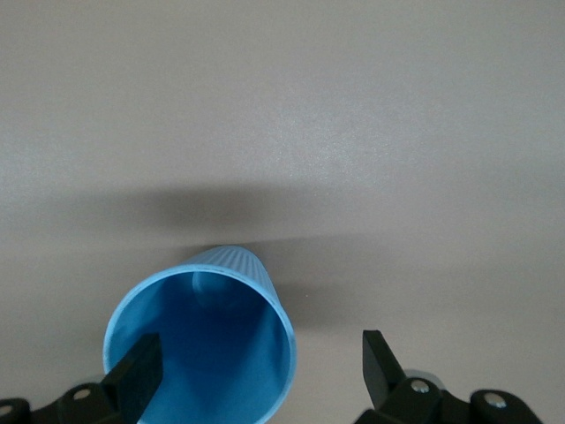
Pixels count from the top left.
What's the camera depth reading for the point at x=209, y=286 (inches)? 9.5 inches.
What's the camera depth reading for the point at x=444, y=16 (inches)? 9.0 inches.
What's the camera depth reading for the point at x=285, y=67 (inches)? 9.0 inches.
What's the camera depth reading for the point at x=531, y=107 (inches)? 9.4 inches.
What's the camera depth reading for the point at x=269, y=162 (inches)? 9.3 inches.
